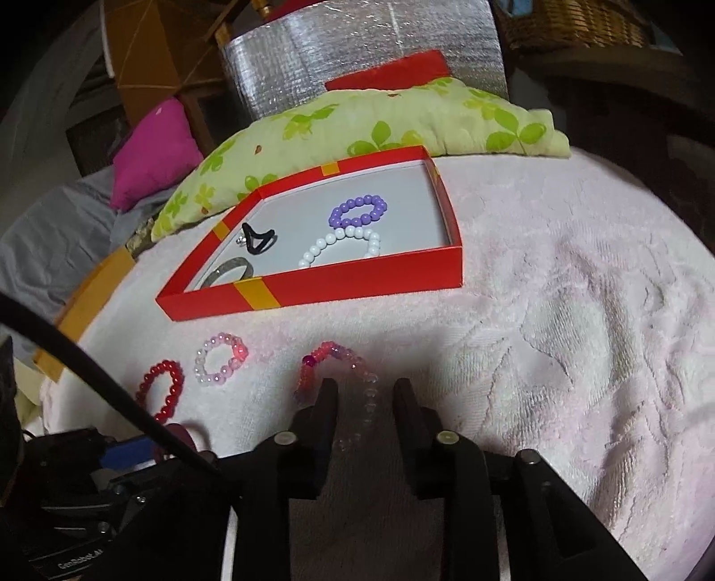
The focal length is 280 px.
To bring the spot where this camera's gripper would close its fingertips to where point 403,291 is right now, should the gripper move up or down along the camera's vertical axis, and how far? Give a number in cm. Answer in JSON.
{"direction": "up", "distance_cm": 5.1}

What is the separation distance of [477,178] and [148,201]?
0.902 meters

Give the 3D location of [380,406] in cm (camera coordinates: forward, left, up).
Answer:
(12.3, -0.8, -4.2)

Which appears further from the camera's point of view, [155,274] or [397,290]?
[155,274]

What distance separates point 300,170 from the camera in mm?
404

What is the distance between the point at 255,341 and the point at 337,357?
0.216 feet

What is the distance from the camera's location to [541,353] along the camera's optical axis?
0.379ft

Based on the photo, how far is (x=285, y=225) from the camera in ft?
0.956

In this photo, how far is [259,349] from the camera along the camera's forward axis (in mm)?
170

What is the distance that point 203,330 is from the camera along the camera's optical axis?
205mm

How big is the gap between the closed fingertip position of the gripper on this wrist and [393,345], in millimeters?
30

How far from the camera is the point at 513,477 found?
63mm

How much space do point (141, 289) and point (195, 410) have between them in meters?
0.320

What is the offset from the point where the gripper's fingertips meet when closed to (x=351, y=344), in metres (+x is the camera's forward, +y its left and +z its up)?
(0.023, 0.007, 0.020)

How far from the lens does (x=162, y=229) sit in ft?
1.652

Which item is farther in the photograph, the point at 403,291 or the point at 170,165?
the point at 170,165

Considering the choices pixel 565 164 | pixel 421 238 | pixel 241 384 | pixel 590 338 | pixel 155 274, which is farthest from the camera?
pixel 155 274

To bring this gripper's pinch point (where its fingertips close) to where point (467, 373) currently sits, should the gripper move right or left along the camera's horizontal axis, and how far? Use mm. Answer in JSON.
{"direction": "right", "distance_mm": 49}

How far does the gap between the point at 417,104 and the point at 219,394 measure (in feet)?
1.490

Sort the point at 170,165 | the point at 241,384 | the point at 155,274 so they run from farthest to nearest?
1. the point at 170,165
2. the point at 155,274
3. the point at 241,384

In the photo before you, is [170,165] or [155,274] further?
[170,165]

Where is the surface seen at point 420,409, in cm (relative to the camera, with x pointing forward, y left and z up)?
(9.6, -2.2, -3.5)

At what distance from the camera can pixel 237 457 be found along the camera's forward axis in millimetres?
73

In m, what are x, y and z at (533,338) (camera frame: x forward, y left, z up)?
(0.123, -0.090, -0.013)

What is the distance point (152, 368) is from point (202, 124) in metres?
1.002

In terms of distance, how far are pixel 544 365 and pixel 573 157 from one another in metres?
0.458

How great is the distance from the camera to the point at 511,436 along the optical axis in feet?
0.307
